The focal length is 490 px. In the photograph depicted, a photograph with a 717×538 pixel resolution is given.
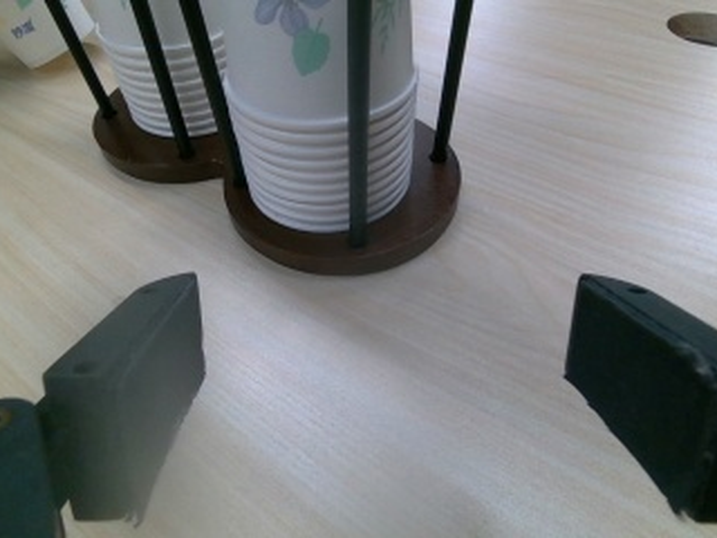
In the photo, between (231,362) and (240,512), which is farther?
(231,362)

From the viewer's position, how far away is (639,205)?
22.1 centimetres

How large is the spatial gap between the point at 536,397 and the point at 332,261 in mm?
87

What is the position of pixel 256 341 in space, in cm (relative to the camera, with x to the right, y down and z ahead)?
(-3.8, 2.7, 18.0)

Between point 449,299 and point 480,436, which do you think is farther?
point 449,299

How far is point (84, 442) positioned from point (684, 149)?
0.924 feet

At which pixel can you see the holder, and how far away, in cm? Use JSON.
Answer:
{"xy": [339, 236], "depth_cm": 19.5}

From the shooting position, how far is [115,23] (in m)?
0.20

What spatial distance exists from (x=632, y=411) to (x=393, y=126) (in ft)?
0.41

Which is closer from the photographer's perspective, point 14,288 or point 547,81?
point 14,288

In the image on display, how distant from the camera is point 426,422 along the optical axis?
0.16 meters

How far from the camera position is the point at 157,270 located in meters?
0.20

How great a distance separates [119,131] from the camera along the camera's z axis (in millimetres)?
249

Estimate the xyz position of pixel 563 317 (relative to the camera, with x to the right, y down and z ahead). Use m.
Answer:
(0.076, 0.018, 0.184)

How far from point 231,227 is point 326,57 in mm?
97

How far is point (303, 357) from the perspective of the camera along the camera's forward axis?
0.576 ft

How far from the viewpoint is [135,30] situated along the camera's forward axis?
0.660ft

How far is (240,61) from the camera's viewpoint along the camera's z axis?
15.7 centimetres
